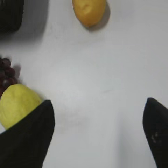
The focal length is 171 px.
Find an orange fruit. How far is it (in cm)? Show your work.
Position in the image: (89, 11)
Edge pixels: (75, 14), (104, 14)
Apparent span = 104 − 75 = 29 px
True span ≈ 5.4 cm
Distance from the camera = focal length × true span / apparent span = 171 × 5.4 / 29 = 31.8 cm
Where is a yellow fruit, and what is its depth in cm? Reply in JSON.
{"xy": [16, 105], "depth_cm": 25.1}
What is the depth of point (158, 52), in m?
0.304
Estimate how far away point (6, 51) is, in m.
0.338
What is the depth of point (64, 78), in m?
0.311
